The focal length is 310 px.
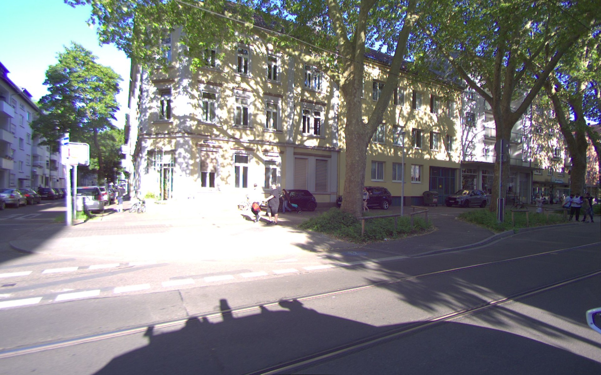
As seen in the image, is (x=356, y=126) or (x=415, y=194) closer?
(x=356, y=126)

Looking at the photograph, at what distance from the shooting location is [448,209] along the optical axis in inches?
898

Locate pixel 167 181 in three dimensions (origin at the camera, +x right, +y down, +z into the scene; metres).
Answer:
(-9.09, -0.53, 20.70)

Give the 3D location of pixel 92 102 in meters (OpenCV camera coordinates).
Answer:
(-19.66, -7.82, 28.83)

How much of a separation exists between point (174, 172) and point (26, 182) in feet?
121

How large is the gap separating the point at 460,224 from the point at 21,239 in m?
15.4

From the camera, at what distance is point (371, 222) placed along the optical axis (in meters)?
11.1

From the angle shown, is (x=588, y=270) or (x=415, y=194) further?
(x=415, y=194)

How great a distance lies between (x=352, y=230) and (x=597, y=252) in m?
6.50

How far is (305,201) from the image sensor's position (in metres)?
21.4

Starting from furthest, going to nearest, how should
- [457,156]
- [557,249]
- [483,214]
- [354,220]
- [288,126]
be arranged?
1. [457,156]
2. [288,126]
3. [483,214]
4. [354,220]
5. [557,249]

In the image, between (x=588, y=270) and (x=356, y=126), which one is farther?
(x=356, y=126)

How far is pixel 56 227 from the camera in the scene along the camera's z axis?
1059cm

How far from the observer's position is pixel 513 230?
13.1m

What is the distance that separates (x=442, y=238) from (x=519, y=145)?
40589 mm

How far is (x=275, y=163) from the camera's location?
23.1 meters

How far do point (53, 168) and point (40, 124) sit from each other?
35955mm

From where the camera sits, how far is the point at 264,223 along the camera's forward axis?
12.9 meters

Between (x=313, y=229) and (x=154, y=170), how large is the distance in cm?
1320

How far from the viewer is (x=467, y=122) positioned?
35686 millimetres

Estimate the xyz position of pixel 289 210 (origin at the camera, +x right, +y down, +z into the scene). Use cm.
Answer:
(-84, 126, 1946)

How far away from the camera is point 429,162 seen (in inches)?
1246

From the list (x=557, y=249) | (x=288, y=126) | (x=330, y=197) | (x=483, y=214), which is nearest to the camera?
(x=557, y=249)
